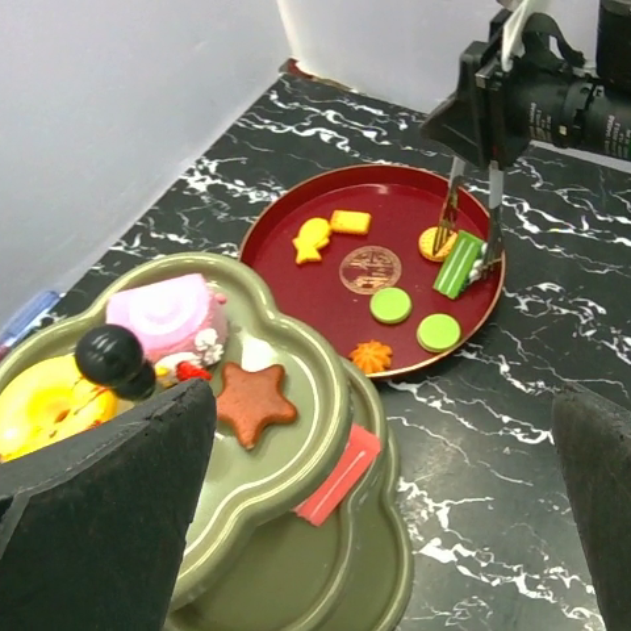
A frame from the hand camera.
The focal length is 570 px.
[request] If I wanted my jaws lined up with the pink cake slice located at (166, 309), how far would I slide sideways? Roughly is fine.
[reply] 12 cm left or so.
[request] Would the pink cake slice located at (166, 309) remain out ahead of the end effector after it moves 9 cm forward?
[reply] Yes.
